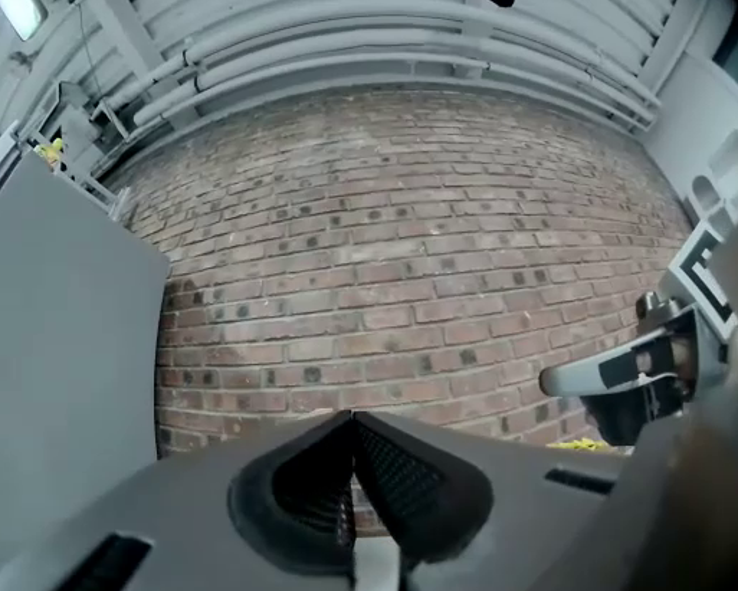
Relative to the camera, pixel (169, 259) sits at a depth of 19.2 in.
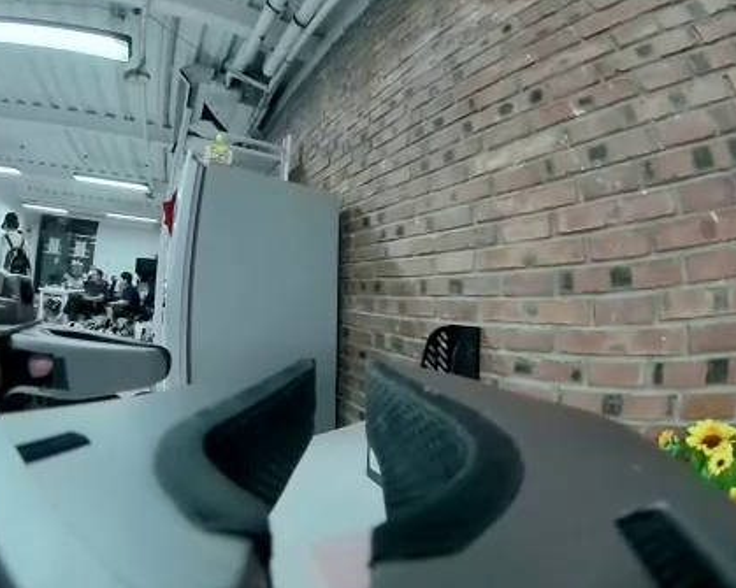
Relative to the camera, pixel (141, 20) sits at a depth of 29.9 in.
